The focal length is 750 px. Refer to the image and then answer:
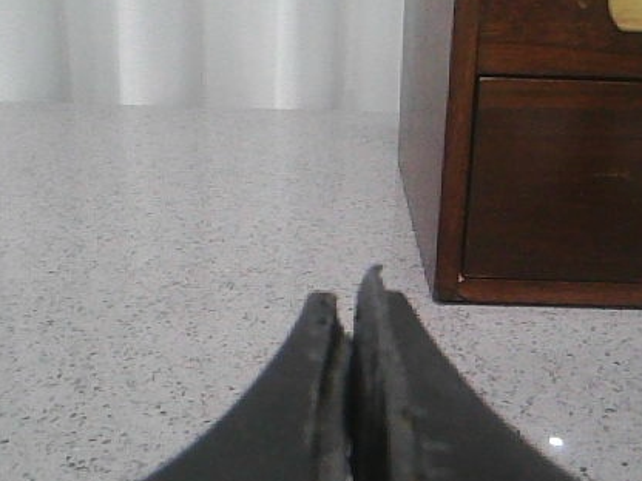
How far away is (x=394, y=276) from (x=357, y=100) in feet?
1.367

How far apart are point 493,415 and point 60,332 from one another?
304 millimetres

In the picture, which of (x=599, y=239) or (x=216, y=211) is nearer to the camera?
(x=599, y=239)

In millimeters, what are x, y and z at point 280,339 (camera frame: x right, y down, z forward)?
(-18, 45, 348)

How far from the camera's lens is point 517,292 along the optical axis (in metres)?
0.375

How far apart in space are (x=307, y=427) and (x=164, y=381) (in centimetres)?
24.8

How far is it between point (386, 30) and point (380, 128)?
11.4cm

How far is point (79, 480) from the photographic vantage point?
264 mm

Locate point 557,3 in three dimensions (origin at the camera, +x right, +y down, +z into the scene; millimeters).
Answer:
(104, -104, 321)

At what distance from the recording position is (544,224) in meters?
0.361

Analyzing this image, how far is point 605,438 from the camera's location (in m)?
0.283

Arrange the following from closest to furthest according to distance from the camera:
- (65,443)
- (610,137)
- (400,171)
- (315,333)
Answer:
(315,333)
(65,443)
(610,137)
(400,171)

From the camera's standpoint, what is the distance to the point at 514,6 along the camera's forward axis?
0.323 meters

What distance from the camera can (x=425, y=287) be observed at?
0.399m

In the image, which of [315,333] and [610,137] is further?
[610,137]

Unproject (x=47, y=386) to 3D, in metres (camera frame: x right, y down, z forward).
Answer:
(-0.108, 0.057, 0.315)

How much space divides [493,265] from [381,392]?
286mm

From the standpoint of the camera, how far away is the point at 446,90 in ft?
1.139

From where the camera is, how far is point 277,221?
48.7cm

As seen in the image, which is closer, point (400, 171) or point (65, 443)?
point (65, 443)

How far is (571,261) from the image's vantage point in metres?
0.368

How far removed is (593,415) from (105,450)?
0.594 ft

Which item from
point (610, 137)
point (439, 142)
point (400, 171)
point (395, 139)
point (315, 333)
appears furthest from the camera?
point (395, 139)
